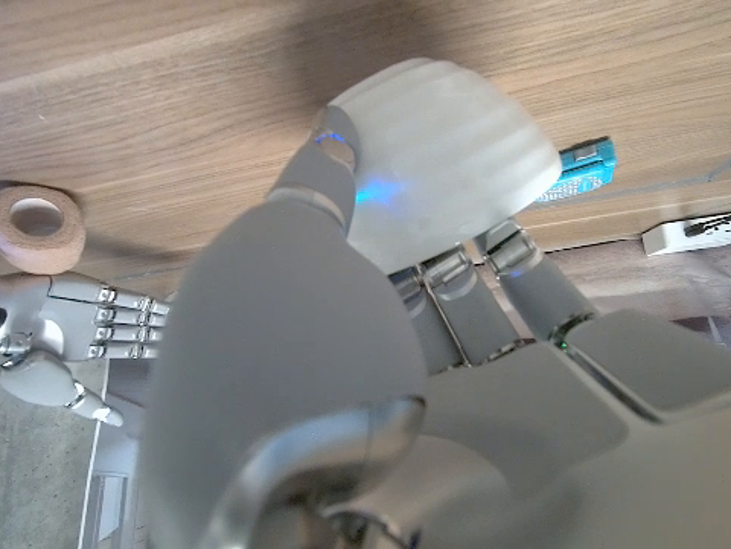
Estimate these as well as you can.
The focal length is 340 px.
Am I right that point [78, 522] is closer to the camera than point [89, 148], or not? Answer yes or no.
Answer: No.
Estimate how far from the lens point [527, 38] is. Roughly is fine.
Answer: 200 mm.
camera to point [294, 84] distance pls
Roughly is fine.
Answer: 225 mm.
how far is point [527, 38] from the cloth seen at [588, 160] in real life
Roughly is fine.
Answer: 160 mm.
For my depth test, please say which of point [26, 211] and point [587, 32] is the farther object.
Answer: Point [26, 211].
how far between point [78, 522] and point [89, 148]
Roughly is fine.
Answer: 959 mm.
